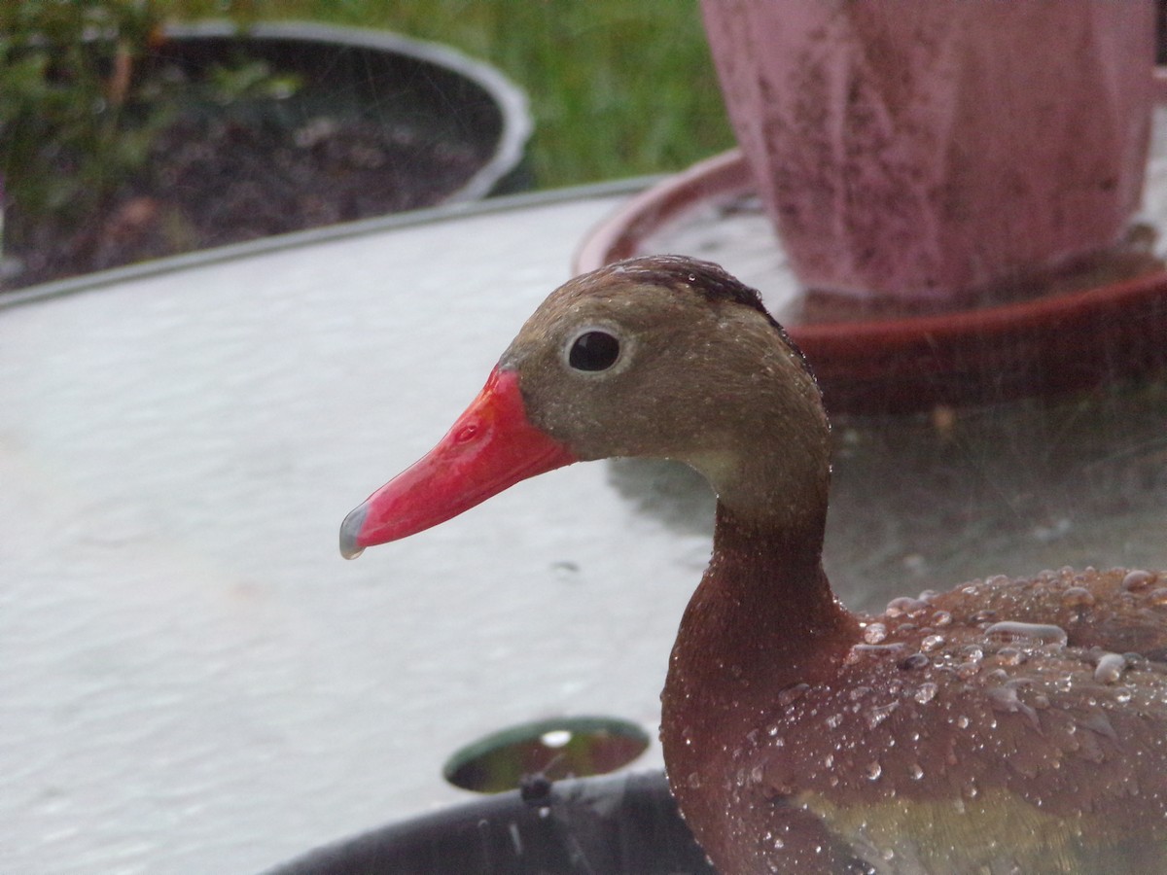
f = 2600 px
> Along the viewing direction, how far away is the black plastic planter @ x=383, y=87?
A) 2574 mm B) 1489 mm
B
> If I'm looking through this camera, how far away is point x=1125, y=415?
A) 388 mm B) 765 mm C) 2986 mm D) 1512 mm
B
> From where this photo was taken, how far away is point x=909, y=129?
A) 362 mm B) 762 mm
B
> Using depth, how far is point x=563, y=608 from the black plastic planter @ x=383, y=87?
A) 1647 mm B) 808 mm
B
